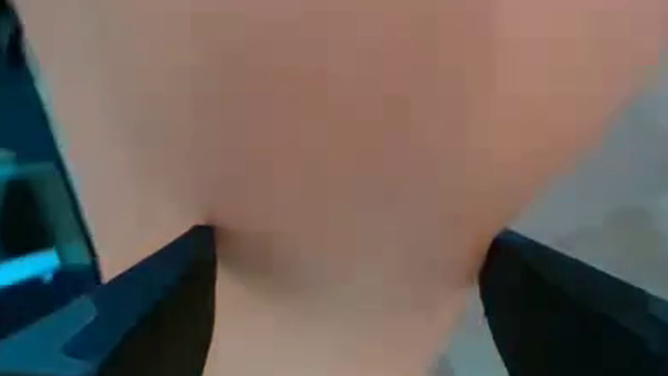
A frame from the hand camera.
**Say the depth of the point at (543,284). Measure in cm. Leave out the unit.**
8.4

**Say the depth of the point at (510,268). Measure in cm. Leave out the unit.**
9.3

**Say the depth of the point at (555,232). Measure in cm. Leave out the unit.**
13.1

